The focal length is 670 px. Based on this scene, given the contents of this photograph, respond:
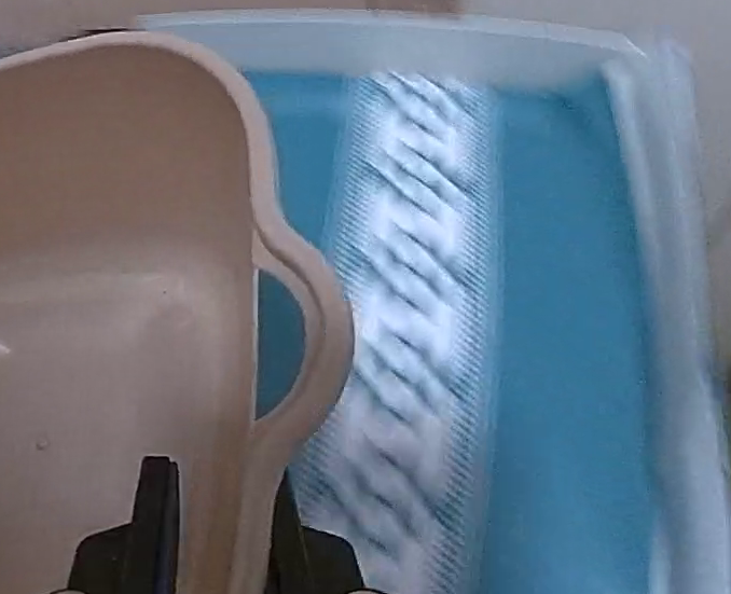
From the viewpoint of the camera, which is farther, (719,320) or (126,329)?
(719,320)

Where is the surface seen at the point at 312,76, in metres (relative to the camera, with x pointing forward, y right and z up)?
(0.291, -0.021, 0.101)

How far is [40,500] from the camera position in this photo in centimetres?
13.8

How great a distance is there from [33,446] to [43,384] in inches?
0.65

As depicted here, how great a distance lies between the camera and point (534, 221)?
0.249m

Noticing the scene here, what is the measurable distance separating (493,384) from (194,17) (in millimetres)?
212

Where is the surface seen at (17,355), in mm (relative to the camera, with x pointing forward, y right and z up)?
(154, -89, -15)

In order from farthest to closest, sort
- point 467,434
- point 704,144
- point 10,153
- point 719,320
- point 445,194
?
1. point 719,320
2. point 704,144
3. point 445,194
4. point 467,434
5. point 10,153

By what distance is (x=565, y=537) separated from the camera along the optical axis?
194 millimetres

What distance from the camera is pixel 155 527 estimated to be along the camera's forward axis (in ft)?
0.292

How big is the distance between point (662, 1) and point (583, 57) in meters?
0.217

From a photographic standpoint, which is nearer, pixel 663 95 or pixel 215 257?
pixel 215 257

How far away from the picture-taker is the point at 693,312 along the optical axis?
18.9cm

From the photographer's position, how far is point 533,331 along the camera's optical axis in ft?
0.747

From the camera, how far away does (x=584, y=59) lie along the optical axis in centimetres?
26.5

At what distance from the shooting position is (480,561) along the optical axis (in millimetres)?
191

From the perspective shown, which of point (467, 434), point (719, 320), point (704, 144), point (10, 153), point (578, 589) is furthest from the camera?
point (719, 320)

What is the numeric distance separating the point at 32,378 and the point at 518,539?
0.494 ft

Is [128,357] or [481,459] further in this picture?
[481,459]

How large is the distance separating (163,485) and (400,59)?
0.233 m

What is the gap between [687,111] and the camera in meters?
0.211

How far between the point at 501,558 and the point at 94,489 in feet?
0.406

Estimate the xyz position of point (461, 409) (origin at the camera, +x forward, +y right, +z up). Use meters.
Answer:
(0.216, 0.033, -0.036)
